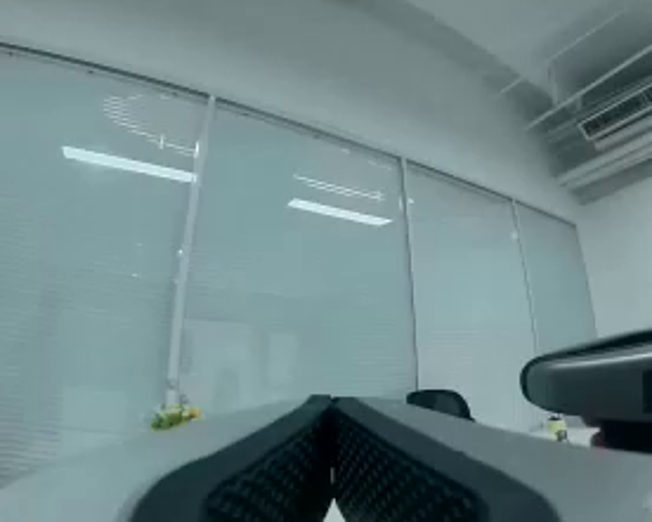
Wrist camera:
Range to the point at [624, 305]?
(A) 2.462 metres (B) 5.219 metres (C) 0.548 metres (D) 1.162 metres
(A)
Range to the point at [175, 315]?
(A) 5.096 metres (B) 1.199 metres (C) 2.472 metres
(B)
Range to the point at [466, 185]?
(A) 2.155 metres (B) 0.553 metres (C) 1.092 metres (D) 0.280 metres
(A)
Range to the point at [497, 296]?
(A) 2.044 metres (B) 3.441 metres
(A)
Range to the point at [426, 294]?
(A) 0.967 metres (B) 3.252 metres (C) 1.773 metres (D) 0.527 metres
(C)
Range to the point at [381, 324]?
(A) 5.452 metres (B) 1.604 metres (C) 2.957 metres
(B)
